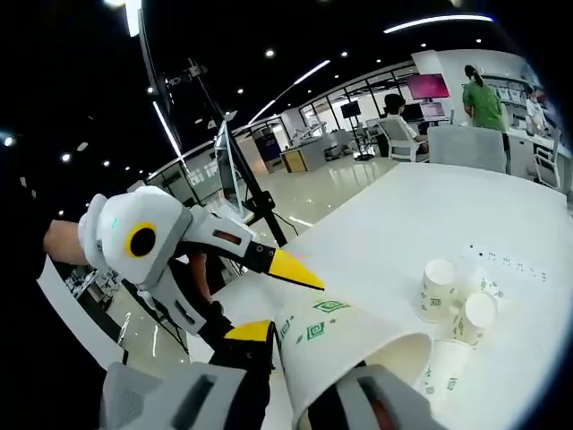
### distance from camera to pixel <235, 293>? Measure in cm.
46.7 centimeters.

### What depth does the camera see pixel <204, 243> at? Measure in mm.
143 millimeters.

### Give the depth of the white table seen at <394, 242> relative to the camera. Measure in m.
0.396 meters.

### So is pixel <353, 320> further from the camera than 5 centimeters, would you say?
Yes.

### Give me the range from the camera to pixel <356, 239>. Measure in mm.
468 millimeters.

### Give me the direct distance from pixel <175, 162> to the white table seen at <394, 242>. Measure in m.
5.770 meters.

